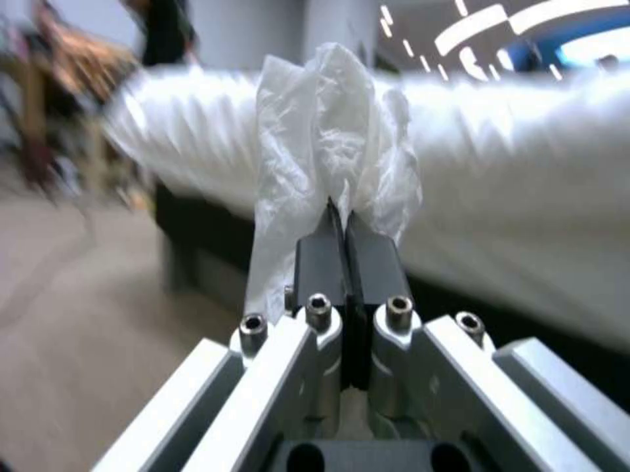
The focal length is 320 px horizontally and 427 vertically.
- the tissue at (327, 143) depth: 4.9 in
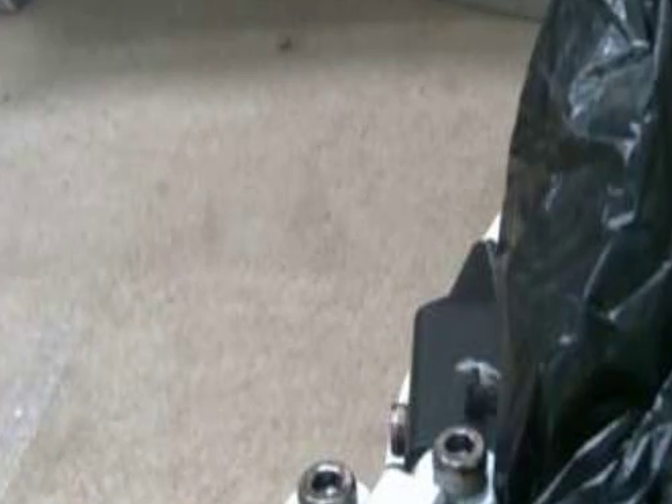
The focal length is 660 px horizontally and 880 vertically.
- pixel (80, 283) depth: 24.0 in
